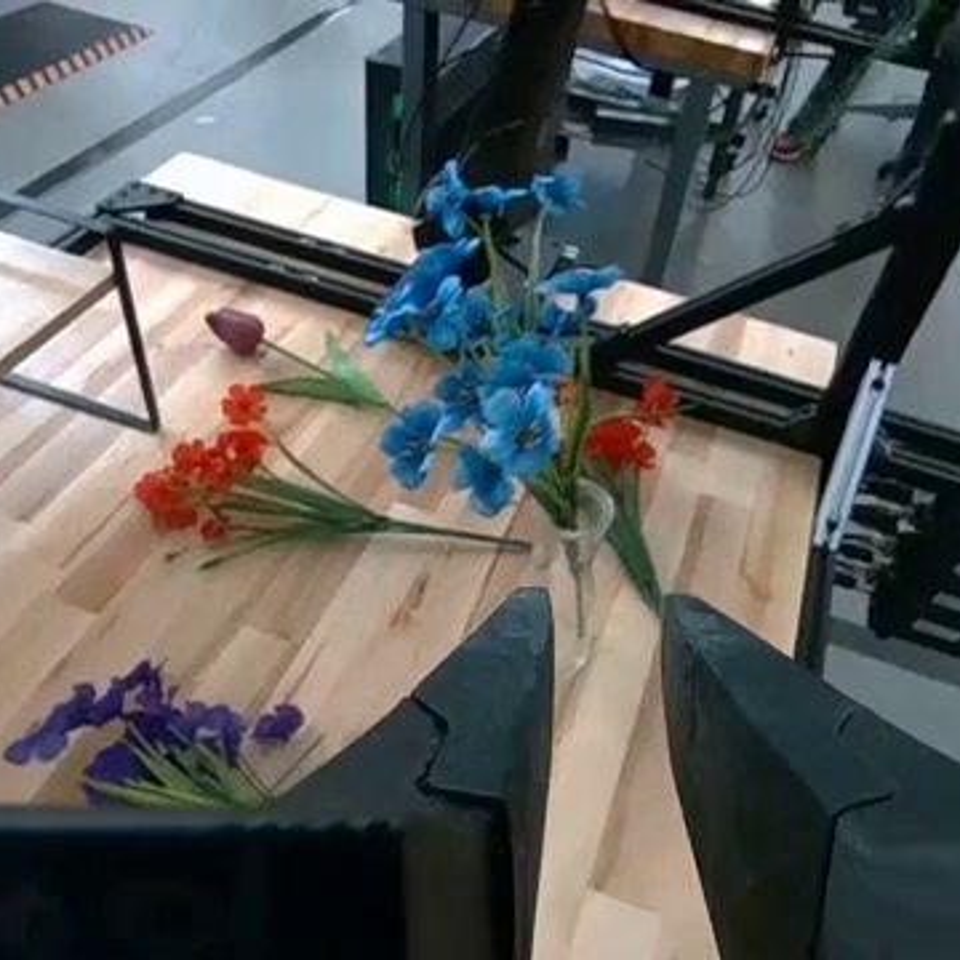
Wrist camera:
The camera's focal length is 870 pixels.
To grasp the blue flower at (x=518, y=441), the gripper must open about 2.8 cm.
The depth at the blue flower at (x=518, y=441) is 32.4 cm.
